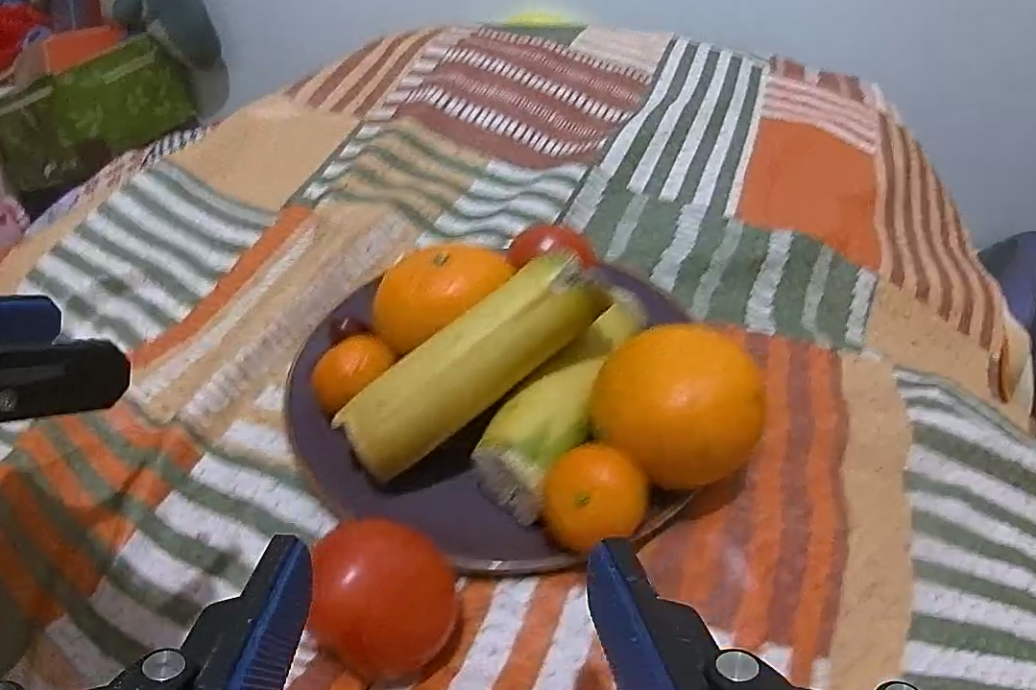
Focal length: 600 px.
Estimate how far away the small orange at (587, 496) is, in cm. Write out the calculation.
Actual size ≈ 3.5 cm
Edges: (542, 513), (644, 476)
Size in the image = √((644 - 542)² + (513 - 476)²) = 109 px
Distance from the camera = focal length · actual size / size in the image = 600 · 3.5 / 109 = 19.3 cm
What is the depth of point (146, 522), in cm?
21.8
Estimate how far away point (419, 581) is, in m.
0.16
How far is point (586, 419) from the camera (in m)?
0.22
